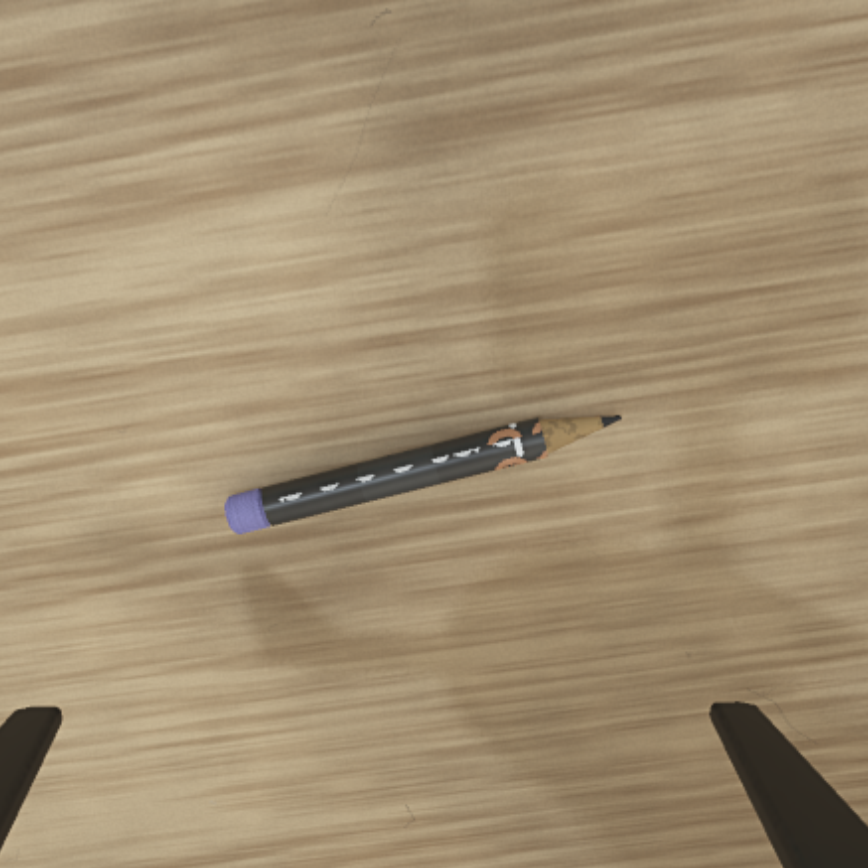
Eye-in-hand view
Estimate the distance from the camera to the pen at x=406, y=471. A rough figure will do.
Answer:
approx. 21 cm
gripper to point x=771, y=533: go left or go right?
Answer:
right
In end-effector terms, how much left/right and up/down until the tool tip points at point x=364, y=727? A rough figure will do.
Answer:
left: 1 cm, then down: 8 cm
